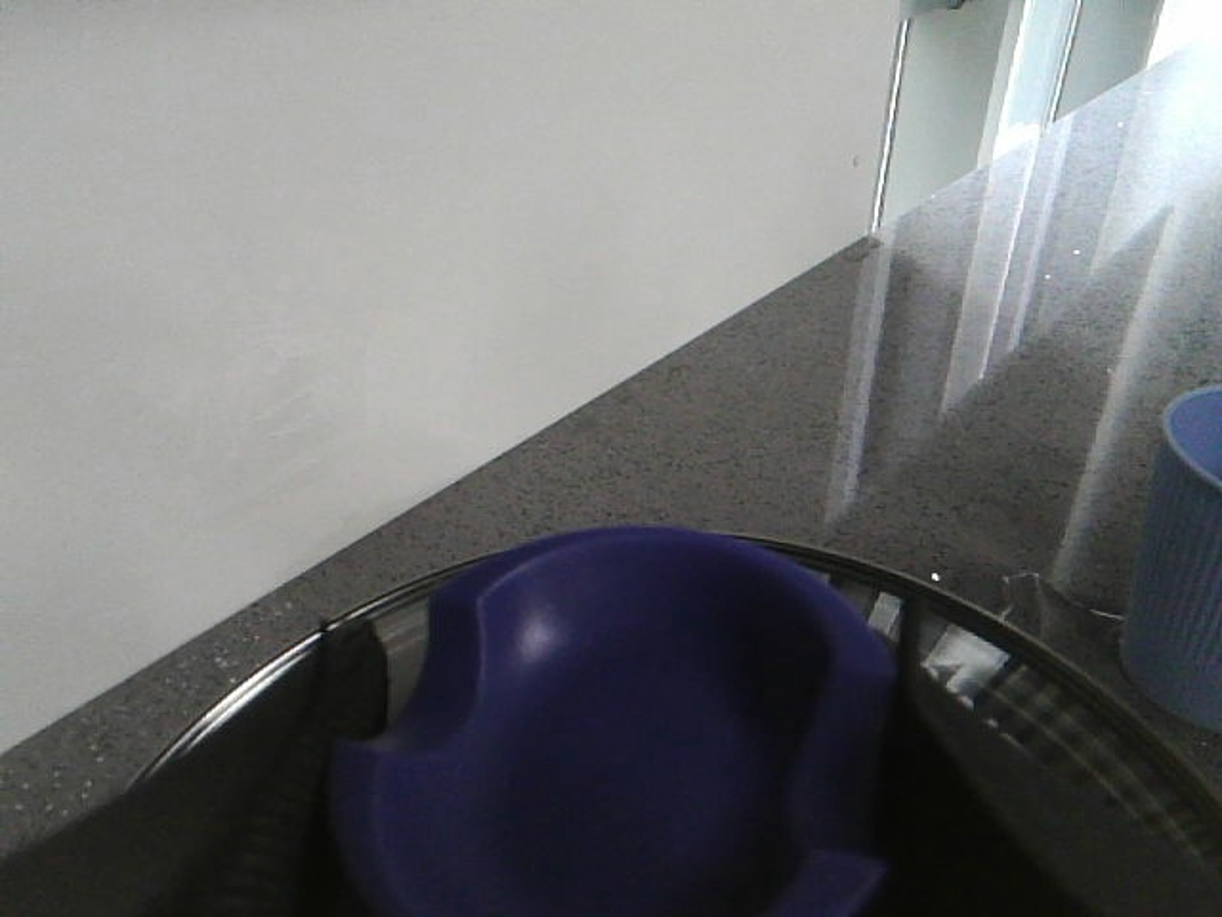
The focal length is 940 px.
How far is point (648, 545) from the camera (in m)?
0.122
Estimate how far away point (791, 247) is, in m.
0.651
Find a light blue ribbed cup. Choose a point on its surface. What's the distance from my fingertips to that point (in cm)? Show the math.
Where the fingertips would meet: pixel (608, 688), depth ≈ 11.6 cm
Light blue ribbed cup: pixel (1173, 625), depth ≈ 29.8 cm
Forward = object depth - fingertip depth = 29.8 - 11.6 = 18.2 cm
Right of the fingertips ≈ 17.7 cm
Down from the fingertips ≈ 3.1 cm
Total distance = √(forward² + right² + down²) = √(18.2² + 17.7² + 3.1²) = 25.6 cm
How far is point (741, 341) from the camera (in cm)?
60.3
